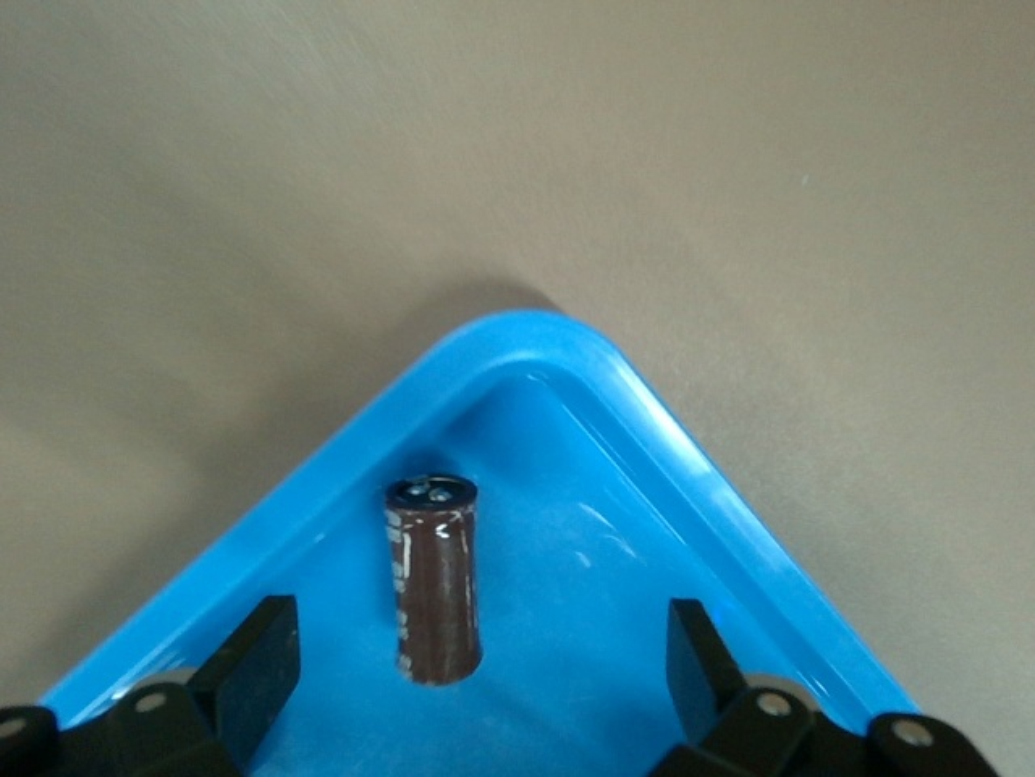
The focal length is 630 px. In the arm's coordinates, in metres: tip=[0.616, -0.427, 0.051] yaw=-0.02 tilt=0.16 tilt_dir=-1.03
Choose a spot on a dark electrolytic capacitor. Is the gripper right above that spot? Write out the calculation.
Dark electrolytic capacitor: pixel (434, 577)
Where the gripper would land: (481, 580)
Error right in the image ≈ -0.014 m
Error up in the image ≈ 0.006 m
Image right, in the arm's axes = (cos(yaw), sin(yaw)) = (cos(-0.02), sin(-0.02)) = (1.000, -0.020)
Image up, in the arm's axes = (-sin(yaw), cos(yaw)) = (0.020, 1.000)
Move = error right × image right + error up × image up = -0.014 × (1.000, -0.020) + 0.006 × (0.020, 1.000) = (-0.014, 0.006) m
New position = tip + move = (0.616, -0.427) + (-0.014, 0.006) = (0.602, -0.421) m
Distance to move = √((-0.014)² + 0.006²) = 0.015 m
Lined up (within 0.02 m)? 0.015 < 0.02, so yes
